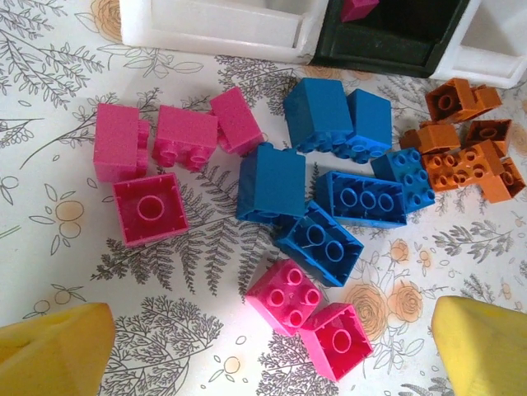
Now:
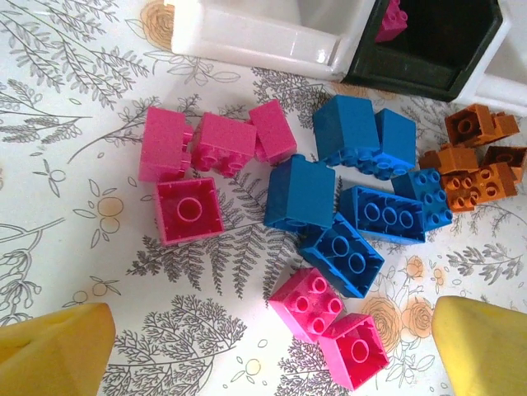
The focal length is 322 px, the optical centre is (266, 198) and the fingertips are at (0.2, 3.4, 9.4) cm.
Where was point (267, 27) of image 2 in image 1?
[223, 11]
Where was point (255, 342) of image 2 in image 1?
[233, 340]
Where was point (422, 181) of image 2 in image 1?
[402, 162]
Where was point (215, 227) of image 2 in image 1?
[179, 224]
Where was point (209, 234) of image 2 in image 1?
[173, 232]
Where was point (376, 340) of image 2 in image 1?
[359, 329]
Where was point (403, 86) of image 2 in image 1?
[375, 64]
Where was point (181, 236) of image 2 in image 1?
[143, 236]
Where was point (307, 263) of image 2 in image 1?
[284, 255]
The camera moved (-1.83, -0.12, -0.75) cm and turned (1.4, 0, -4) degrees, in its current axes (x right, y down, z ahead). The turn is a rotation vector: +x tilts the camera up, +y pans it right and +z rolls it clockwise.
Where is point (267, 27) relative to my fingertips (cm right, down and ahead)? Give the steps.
Same point in image 1: (223, 11)
Lens distortion: small
With the camera's turn undone = (223, 11) rotated by (-1.4, 0, 4) degrees = (236, 19)
Shift in x = 236 - 267 = -31 px
Pixels from centre = 236 - 266 = -30 px
Depth = (focal length * move right - pixels from centre * move ahead) / shift = (322 * (-1.83) - (-30) * (-0.75)) / (-31) = (-589.26 - 22.5) / (-31) = -611.76 / (-31) = 19.7 cm
Right of the camera = (x - centre x) * depth / focal length = (267 - 266) * 19.7 / 322 = 0.1 cm
Down from the camera = (y - centre y) * depth / focal length = (27 - 198) * 19.7 / 322 = -10.5 cm
Offset = (right, down, depth) - fingertips = (0.1, -10.5, 19.7) - (0.2, 3.4, 9.4) = (-0.1, -13.9, 10.3) cm
Between the fingers? no
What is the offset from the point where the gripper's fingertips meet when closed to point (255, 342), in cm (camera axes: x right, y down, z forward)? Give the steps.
Same point in image 1: (233, 340)
Lens distortion: small
With the camera's turn undone = (233, 340) rotated by (-1.4, 0, 4) degrees = (222, 347)
Shift in x = 222 - 255 = -33 px
Pixels from centre = 222 - 266 = -44 px
Depth = (focal length * move right - pixels from centre * move ahead) / shift = (322 * (-1.83) - (-44) * (-0.75)) / (-33) = (-589.26 - 33) / (-33) = -622.26 / (-33) = 18.9 cm
Right of the camera = (x - centre x) * depth / focal length = (255 - 266) * 18.9 / 322 = -0.6 cm
Down from the camera = (y - centre y) * depth / focal length = (342 - 198) * 18.9 / 322 = 8.5 cm
Offset = (right, down, depth) - fingertips = (-0.6, 8.5, 18.9) - (0.2, 3.4, 9.4) = (-0.8, 5.1, 9.5) cm
Between the fingers? no
